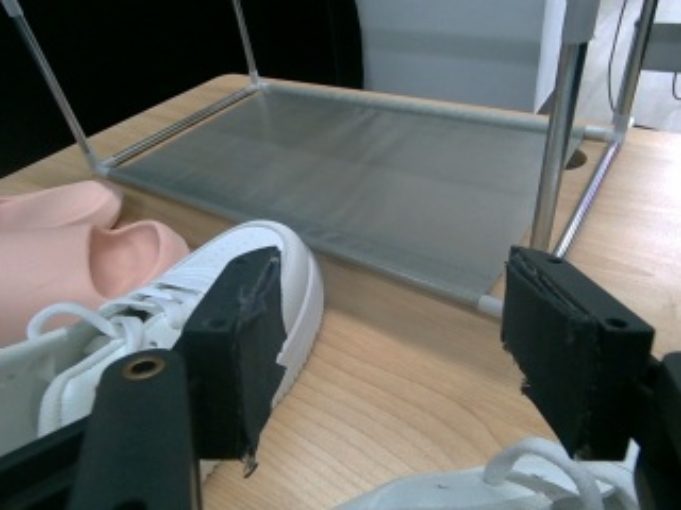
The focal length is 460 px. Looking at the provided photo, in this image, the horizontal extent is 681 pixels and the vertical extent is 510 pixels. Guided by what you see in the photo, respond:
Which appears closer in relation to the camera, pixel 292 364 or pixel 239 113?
pixel 292 364

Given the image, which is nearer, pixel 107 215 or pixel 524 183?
pixel 524 183

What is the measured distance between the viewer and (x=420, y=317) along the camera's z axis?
294mm

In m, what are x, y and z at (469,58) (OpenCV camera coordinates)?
(0.478, -0.729, 1.693)

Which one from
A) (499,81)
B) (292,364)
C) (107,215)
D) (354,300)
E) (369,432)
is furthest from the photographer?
(499,81)

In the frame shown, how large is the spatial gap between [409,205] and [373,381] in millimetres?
174

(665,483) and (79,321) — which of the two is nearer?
(665,483)

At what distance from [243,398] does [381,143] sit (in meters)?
0.432

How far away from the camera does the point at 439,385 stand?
254 millimetres

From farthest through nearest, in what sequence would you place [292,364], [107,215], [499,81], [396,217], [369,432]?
[499,81] > [107,215] > [396,217] > [292,364] > [369,432]

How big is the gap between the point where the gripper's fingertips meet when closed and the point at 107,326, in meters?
0.144

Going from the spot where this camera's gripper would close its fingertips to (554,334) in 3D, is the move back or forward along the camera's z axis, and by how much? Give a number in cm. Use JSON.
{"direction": "back", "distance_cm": 3.1}

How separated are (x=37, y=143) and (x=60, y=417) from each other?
1147 mm

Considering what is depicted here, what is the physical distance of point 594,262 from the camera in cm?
30.9

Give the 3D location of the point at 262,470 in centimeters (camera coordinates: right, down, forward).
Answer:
(-3.9, 10.9, 23.2)

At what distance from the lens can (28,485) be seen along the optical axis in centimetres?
6.3

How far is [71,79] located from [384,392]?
117.7 centimetres

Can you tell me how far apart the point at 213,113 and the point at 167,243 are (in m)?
0.335

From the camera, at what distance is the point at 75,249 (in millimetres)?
304

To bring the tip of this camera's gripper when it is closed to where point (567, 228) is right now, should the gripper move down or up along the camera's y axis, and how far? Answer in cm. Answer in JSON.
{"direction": "up", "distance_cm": 2.8}

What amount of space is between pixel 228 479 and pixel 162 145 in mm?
434

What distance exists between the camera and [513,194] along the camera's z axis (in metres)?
0.377

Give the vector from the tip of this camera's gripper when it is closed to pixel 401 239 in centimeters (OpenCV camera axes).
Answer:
(3.5, -2.1, 24.3)

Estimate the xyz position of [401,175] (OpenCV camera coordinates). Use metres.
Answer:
(0.056, -0.074, 0.426)

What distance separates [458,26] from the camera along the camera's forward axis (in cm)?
164.5

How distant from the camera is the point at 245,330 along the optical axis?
7.7 cm

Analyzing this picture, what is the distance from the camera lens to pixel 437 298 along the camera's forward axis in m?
0.305
